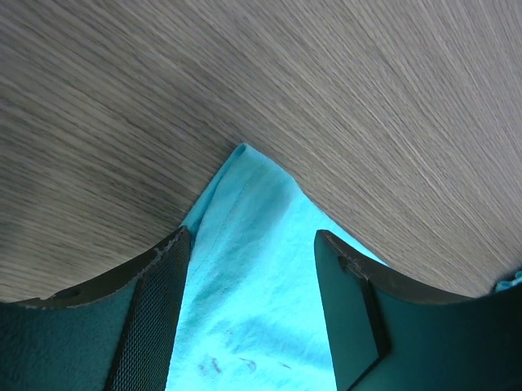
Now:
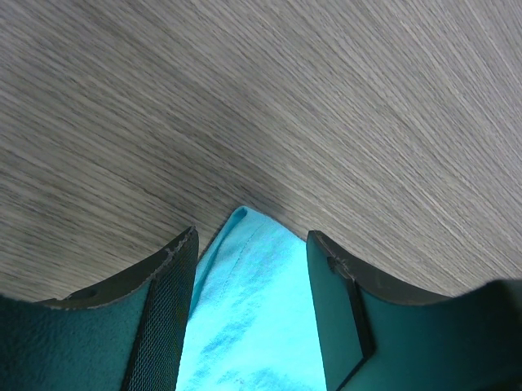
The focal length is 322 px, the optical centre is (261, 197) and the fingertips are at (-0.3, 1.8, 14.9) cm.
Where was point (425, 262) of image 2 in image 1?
[405, 213]
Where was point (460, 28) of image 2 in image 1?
out of view
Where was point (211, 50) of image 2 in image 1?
out of view
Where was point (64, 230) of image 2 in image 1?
[36, 162]
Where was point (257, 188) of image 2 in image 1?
[246, 126]
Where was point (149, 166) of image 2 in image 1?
[132, 93]
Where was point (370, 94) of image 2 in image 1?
[360, 32]
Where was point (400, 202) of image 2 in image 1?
[384, 150]
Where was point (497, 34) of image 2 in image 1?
out of view
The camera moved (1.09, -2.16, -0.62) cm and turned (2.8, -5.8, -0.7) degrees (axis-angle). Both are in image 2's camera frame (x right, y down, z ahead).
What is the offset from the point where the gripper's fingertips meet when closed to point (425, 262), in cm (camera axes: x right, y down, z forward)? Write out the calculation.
Same point in image 1: (405, 213)
Lens distortion: small
With the camera's turn undone = (405, 213) rotated by (-2.8, 5.8, 0.7) degrees = (446, 232)
Disparity in y = 232 - 262 = -30 px
Pixels from centre = 232 - 197 = 35 px
Depth = (focal length * move down - pixels from centre * move ahead) / disparity = (322 * (-2.16) - 35 * (-0.62)) / (-30) = (-695.52 - (-21.7)) / (-30) = -673.82 / (-30) = 22.5 cm
Right of the camera ~ 11.6 cm
Down from the camera ~ 4.6 cm
Offset = (right, down, depth) - fingertips = (11.6, 4.6, 22.5) - (-0.3, 1.8, 14.9) = (11.9, 2.8, 7.6) cm
Between the fingers? no
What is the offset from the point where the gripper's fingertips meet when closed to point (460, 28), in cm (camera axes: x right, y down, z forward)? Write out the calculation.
Same point in image 1: out of view, so can't triangulate
Depth by eye ~ 17.8 cm
Right of the camera ~ 11.2 cm
Down from the camera ~ -9.5 cm
Offset = (right, down, depth) - fingertips = (11.2, -9.5, 17.8) - (-0.3, 1.8, 14.9) = (11.5, -11.3, 2.9) cm
Between the fingers? no
